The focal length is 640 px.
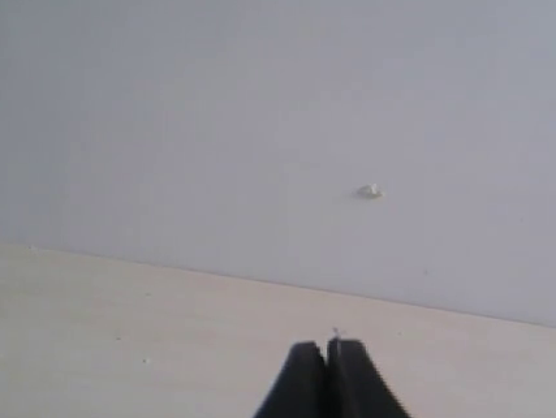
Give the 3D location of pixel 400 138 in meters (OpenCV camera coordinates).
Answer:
(0.120, -0.069, 0.623)

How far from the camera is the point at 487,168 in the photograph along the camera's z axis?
25.04 inches

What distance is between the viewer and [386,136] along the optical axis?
24.52 inches

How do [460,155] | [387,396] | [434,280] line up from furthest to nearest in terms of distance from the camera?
[434,280] > [460,155] > [387,396]

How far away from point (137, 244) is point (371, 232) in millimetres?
245

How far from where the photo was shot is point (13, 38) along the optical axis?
0.590 metres

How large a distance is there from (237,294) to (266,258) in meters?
0.050

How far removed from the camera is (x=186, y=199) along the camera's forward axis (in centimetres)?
65.5

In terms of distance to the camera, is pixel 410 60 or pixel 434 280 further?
pixel 434 280

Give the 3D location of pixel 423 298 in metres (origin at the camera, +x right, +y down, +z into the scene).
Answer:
(0.162, 0.100, 0.703)

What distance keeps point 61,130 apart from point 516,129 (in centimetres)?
43.8

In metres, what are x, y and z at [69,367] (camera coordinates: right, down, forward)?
(-0.159, 0.122, 0.504)

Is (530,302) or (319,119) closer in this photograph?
(319,119)

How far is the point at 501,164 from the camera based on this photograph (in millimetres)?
634

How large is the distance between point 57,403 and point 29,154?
0.881 feet

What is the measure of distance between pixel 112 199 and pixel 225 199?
0.369 ft

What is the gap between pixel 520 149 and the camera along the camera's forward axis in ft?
2.057

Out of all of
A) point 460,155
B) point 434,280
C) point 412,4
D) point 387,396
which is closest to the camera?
point 387,396

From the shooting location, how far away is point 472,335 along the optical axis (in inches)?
26.54

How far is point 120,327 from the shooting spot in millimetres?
569

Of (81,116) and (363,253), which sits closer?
(81,116)

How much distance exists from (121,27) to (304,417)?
1.802ft

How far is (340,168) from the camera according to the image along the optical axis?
25.12 inches
